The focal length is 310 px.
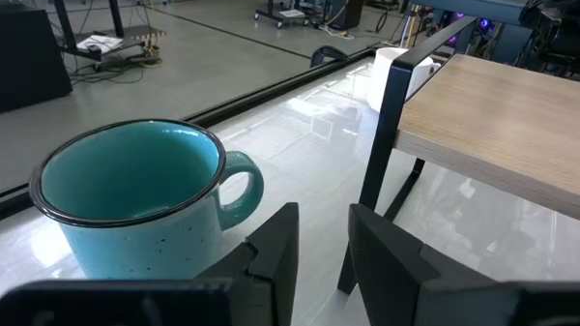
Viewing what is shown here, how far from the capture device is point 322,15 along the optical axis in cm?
325.2

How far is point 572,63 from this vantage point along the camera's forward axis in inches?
22.01

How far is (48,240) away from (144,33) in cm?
284.7

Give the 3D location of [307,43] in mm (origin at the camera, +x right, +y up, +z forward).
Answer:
(164, 1086, 2825)

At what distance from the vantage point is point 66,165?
20.2 cm

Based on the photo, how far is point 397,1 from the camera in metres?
3.412

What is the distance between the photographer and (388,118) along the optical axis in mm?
154

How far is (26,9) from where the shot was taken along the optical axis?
5.345 ft

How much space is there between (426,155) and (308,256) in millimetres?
159

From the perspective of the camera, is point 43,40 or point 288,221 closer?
point 288,221

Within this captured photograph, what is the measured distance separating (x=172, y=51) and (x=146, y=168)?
8.623 ft

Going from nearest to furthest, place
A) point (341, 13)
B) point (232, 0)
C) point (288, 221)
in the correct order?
point (288, 221) → point (341, 13) → point (232, 0)

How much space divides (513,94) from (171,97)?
200.1cm

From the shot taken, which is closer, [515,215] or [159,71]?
[515,215]

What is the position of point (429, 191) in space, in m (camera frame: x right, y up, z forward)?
(0.163, -0.033, 0.361)

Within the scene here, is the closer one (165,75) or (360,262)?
(360,262)

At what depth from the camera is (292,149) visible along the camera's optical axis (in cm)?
40.9

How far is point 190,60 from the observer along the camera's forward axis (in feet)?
7.972

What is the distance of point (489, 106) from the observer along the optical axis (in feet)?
0.605

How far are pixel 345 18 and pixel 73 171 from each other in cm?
341.6

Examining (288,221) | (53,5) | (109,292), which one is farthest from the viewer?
(53,5)

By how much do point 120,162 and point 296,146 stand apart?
22.6cm

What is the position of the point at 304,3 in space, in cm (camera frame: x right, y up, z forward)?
(15.3, 172.1, 335.1)
